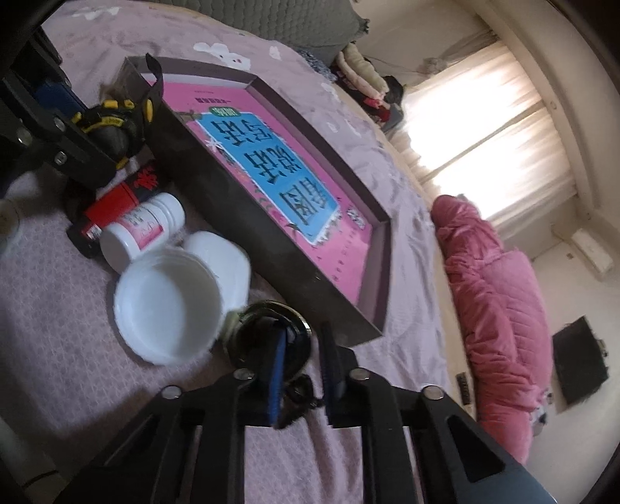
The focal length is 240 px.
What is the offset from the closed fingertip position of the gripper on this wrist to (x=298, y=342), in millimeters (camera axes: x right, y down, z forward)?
(-4, 0, -18)

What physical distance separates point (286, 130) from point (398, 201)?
37.1 centimetres

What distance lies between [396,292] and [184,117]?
1.028 feet

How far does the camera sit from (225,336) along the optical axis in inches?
4.29

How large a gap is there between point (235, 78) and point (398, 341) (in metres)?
0.40

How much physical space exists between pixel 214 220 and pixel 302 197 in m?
0.11

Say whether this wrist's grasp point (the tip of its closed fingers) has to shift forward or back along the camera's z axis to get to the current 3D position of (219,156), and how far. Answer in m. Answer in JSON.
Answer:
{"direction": "forward", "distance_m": 0.038}

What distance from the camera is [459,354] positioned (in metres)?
0.48

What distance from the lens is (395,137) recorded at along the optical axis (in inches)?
93.05

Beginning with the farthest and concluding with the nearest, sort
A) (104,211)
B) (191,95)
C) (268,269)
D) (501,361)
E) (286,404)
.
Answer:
(501,361) > (191,95) > (268,269) > (286,404) > (104,211)

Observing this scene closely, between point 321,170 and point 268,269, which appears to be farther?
point 321,170

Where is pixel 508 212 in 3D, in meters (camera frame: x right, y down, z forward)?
(2.547, -0.672, 2.152)

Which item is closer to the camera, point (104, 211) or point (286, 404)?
point (104, 211)

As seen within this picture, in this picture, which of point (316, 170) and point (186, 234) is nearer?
point (186, 234)

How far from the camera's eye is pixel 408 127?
223.2 centimetres

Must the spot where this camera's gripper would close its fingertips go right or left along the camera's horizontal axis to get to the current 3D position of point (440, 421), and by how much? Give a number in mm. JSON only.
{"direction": "right", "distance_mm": 38}

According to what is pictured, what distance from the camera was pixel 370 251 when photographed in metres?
0.28

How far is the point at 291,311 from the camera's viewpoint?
0.11 meters

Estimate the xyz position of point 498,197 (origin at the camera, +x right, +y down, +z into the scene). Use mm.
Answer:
(2354, -843, 2136)

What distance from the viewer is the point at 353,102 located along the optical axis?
1291 millimetres

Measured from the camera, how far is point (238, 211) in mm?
128

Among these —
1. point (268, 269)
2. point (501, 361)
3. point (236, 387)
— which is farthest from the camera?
point (501, 361)

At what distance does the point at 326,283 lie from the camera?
0.445ft

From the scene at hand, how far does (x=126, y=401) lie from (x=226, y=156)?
0.18 metres

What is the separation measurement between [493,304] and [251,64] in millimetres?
902

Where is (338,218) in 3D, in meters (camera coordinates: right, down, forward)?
(0.037, -0.053, 0.264)

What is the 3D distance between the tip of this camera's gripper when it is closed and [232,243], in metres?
0.07
